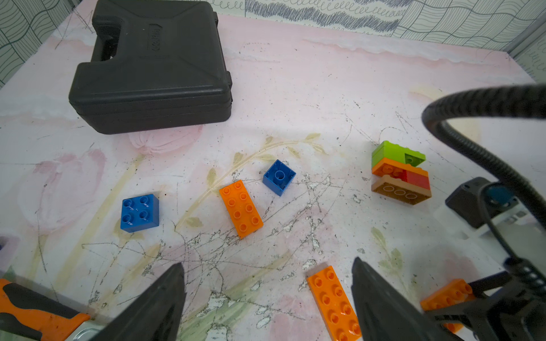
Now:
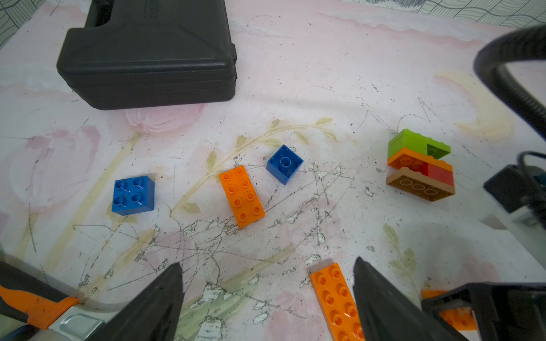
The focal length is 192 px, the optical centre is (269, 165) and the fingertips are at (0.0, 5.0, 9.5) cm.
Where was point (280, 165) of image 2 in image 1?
[275, 178]
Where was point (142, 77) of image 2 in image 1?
[147, 104]
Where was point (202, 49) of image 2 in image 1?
[201, 77]
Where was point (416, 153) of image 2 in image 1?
[395, 162]
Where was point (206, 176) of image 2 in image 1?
[207, 191]
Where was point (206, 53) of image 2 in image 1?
[205, 81]
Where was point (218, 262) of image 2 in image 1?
[221, 272]
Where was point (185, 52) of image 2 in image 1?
[186, 81]
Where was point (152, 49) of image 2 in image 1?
[156, 79]
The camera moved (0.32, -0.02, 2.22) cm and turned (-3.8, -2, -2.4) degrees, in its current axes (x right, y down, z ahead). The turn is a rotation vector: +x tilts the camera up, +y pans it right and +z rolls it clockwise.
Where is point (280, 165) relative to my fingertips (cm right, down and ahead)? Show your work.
In image 1: (275, 178)
Lens distortion: small
With the camera's turn undone = (275, 178) rotated by (3.8, 2, 2.4) degrees = (281, 166)
Shift in x = 281 - 280 = 1 px, too small to triangulate
Depth ~ 22.6 cm
Right of the camera = (x - centre x) * depth / focal length = (280 - 269) * 22.6 / 192 = 1.3 cm
Down from the camera = (y - centre y) * depth / focal length = (165 - 165) * 22.6 / 192 = 0.0 cm
From the fingertips = (right, down, depth) - fingertips = (1.3, 0.0, 22.6) - (0.0, 5.0, 9.5) = (1.3, -5.0, 13.1) cm
Is that point where the fingertips would close? no
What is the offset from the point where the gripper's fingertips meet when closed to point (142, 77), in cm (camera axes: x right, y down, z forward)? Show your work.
In image 1: (147, 104)
Lens distortion: small
With the camera's turn undone = (147, 104) rotated by (3.8, 2, 2.4) degrees = (156, 86)
Shift in x = 156 - 142 = 14 px
Pixels from centre = 156 - 269 = -113 px
Depth = (focal length * move right - pixels from centre * move ahead) / shift = (192 * 0.32 - (-113) * 2.22) / 14 = (61.44 - (-250.86)) / 14 = 312.3 / 14 = 22.3 cm
Right of the camera ~ -14.8 cm
Down from the camera ~ -9.7 cm
From the fingertips = (right, down, depth) - fingertips = (-14.8, -9.7, 22.3) - (0.0, 5.0, 9.5) = (-14.8, -14.7, 12.8) cm
Is that point where the fingertips would close? no
